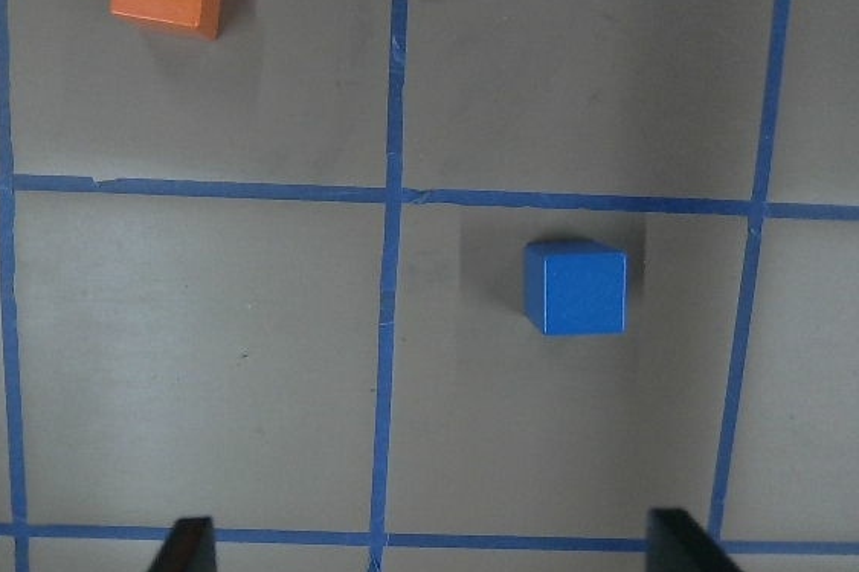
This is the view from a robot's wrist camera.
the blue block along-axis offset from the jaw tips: 25.6 centimetres
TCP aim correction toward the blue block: Right 10.4 centimetres, up 2.6 centimetres
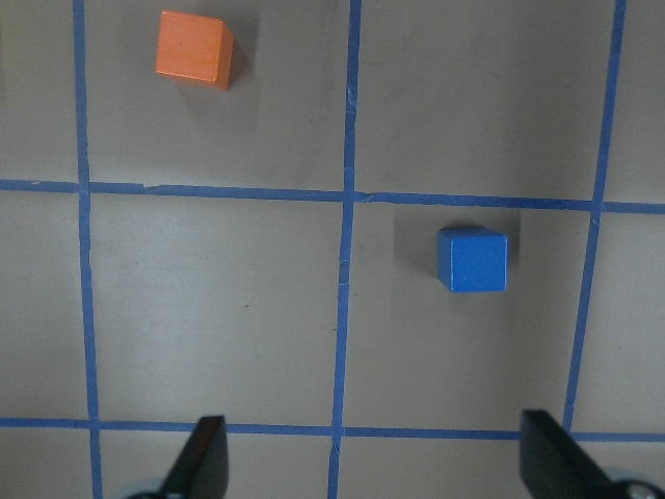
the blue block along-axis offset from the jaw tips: 25.6 centimetres
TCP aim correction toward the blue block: Right 10.4 centimetres, up 2.6 centimetres
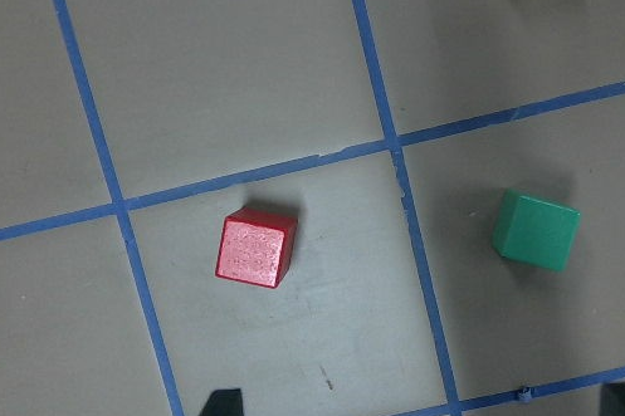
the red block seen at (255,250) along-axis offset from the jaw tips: 28.5 centimetres
